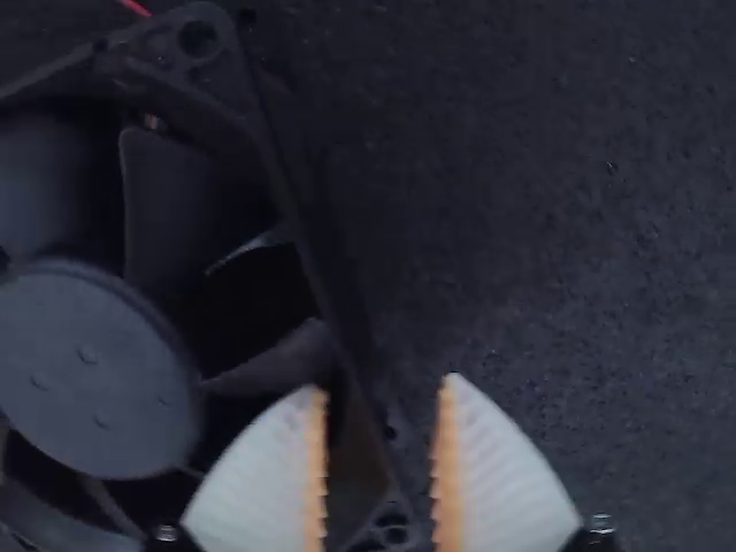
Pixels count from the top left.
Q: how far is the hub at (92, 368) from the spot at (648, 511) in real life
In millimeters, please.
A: about 140 mm
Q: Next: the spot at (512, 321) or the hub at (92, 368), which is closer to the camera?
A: the hub at (92, 368)
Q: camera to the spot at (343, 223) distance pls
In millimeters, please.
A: about 112 mm
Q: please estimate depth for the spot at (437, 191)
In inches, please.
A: about 4.3 in
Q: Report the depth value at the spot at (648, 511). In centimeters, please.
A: about 14.8 cm
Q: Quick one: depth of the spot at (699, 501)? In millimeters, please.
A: about 148 mm
